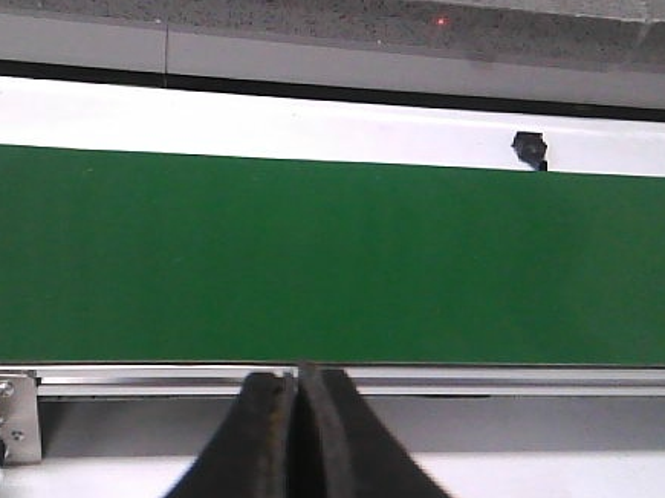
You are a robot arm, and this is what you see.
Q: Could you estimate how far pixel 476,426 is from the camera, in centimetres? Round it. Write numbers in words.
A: forty-one centimetres
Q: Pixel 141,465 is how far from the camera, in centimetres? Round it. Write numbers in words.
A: thirty-six centimetres
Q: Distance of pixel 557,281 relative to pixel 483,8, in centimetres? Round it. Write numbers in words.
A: twenty-seven centimetres
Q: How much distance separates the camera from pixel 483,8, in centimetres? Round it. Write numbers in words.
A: fifty-eight centimetres
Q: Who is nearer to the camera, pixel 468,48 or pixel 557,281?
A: pixel 557,281
